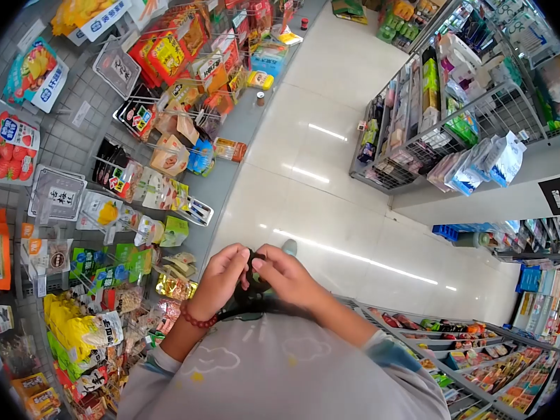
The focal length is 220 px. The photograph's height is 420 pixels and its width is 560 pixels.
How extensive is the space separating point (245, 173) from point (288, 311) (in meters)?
1.218

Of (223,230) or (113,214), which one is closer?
(113,214)

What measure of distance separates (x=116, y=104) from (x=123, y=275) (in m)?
0.639

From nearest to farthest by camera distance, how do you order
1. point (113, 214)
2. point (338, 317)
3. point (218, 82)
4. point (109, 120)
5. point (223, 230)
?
point (338, 317) < point (109, 120) < point (113, 214) < point (218, 82) < point (223, 230)

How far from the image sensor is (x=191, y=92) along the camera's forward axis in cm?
88.3

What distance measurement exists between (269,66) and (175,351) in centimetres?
180.3

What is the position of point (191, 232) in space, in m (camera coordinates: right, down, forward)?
(-0.582, 0.146, 1.332)

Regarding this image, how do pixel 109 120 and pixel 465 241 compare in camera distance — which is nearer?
pixel 109 120

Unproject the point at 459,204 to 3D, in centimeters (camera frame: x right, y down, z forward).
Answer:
(158.2, -4.6, 140.6)

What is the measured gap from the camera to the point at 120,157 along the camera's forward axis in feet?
1.887

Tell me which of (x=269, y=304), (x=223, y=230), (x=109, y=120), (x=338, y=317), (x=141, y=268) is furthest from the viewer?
(x=223, y=230)

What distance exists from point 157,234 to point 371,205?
56.47 inches

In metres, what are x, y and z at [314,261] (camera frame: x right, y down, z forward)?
(0.249, 0.374, 1.513)

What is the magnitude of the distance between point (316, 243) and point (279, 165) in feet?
2.059

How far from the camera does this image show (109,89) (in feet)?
1.680

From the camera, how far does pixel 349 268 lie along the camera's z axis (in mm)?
1527

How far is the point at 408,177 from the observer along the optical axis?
4.078 feet

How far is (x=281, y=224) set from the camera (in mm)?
1514

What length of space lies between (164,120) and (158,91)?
0.150m

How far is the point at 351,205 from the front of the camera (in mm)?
1544

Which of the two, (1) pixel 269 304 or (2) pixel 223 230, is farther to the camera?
(2) pixel 223 230

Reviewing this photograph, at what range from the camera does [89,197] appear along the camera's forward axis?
0.522 metres

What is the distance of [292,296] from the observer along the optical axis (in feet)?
1.035
